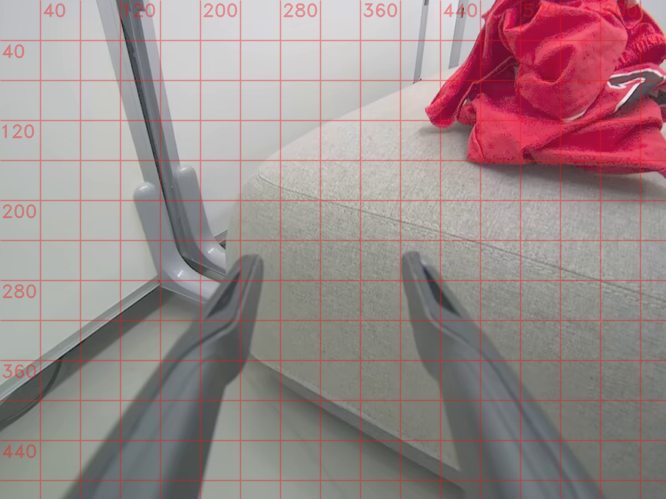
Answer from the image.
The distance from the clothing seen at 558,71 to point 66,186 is 55 centimeters.
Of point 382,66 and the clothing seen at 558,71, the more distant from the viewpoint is point 382,66.
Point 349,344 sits 35 centimeters from the camera.
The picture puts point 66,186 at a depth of 48 centimeters.
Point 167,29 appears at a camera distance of 53 centimeters.
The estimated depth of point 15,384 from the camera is 49 centimeters.
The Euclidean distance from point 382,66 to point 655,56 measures 99 centimeters.
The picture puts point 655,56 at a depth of 29 centimeters.
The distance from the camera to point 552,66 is 26 centimeters.
